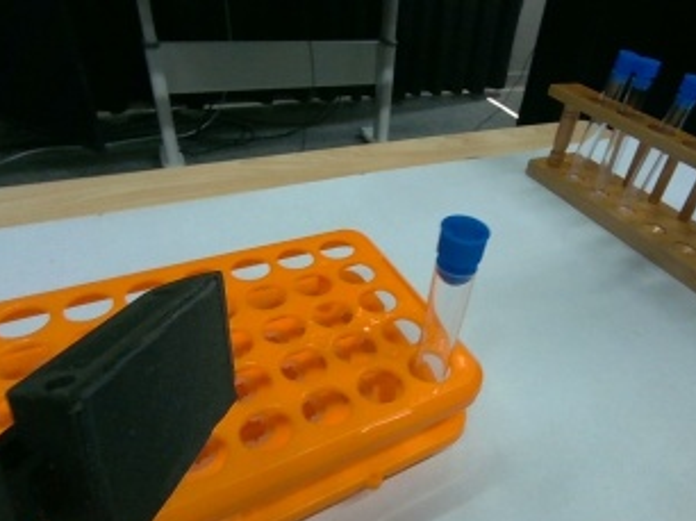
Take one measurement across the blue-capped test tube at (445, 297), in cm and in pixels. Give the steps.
Physical size ≈ 1.4 cm
Opposite edges: (429, 294), (467, 302)
Apparent size = √((467 − 429)² + (302 − 294)²) = 39 px
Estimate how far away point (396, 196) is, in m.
0.407
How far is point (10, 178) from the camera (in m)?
1.453
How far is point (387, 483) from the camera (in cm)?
21.0
